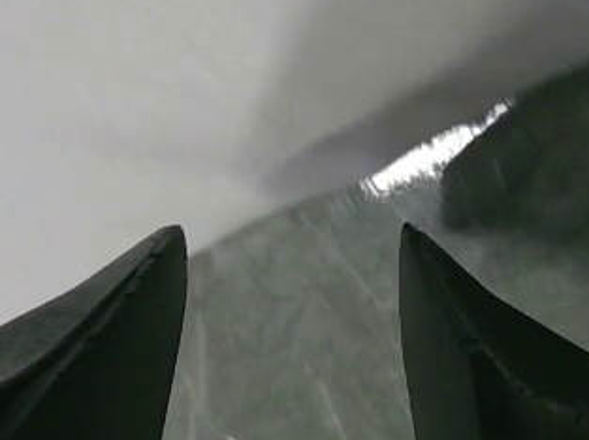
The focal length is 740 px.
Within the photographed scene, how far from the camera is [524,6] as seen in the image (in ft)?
0.395

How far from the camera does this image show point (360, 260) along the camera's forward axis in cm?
17.2

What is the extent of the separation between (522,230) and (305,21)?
2.34 inches

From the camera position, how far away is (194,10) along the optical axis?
0.513 feet

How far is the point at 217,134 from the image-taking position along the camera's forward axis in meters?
0.173

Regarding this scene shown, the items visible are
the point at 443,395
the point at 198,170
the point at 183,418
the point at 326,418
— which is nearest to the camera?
the point at 443,395

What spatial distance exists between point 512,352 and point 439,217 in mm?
70

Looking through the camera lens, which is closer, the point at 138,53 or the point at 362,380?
the point at 138,53

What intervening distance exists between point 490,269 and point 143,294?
0.244ft

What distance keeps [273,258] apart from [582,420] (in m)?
0.142

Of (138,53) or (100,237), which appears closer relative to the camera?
(138,53)

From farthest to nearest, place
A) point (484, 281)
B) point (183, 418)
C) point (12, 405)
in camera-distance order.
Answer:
point (183, 418) > point (484, 281) > point (12, 405)

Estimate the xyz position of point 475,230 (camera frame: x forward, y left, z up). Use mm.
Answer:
(151, -37, -2)

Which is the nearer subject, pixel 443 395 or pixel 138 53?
pixel 443 395

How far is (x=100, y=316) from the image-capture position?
100 millimetres

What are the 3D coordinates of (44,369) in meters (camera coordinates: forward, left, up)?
(0.082, 0.027, -0.016)

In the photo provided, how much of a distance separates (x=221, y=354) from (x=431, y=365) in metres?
0.122

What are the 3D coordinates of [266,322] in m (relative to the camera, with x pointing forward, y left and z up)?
(0.202, 0.007, -0.027)

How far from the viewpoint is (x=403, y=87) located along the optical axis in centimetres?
14.1

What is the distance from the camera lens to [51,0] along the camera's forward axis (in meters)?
0.177

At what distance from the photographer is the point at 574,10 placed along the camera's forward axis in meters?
0.117

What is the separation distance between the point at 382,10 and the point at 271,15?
0.081 feet

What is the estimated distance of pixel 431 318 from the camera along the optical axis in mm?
107
